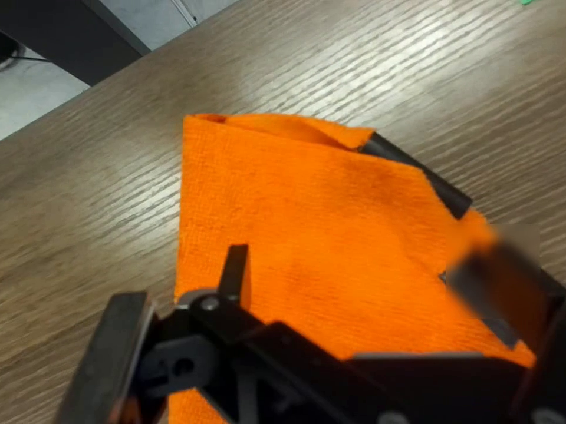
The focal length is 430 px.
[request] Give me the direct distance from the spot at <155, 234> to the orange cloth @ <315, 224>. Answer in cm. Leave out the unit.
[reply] 8.3
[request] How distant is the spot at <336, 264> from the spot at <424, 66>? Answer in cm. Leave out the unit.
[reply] 10.5
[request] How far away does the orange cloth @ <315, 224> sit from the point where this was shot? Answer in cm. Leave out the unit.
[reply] 20.9
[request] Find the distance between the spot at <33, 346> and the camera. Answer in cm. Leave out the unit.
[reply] 23.2
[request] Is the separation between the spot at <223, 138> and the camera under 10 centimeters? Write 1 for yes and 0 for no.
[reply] 0
